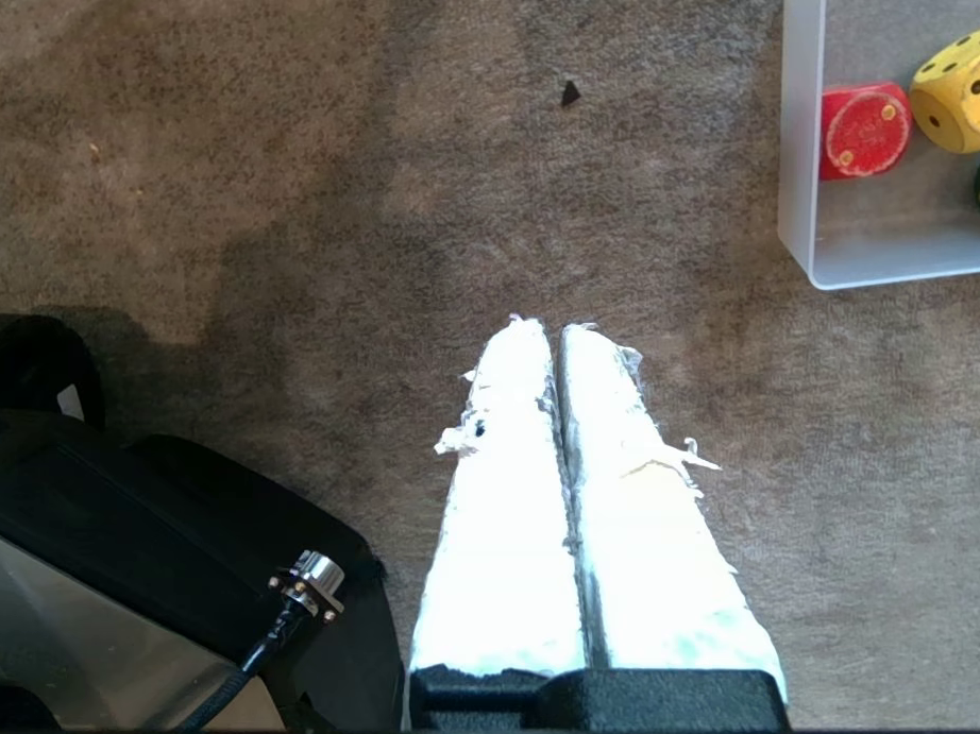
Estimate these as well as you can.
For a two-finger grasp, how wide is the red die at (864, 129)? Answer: 4.9 cm
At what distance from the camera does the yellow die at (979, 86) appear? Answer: 36.3 cm
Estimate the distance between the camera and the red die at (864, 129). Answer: 36.9 cm
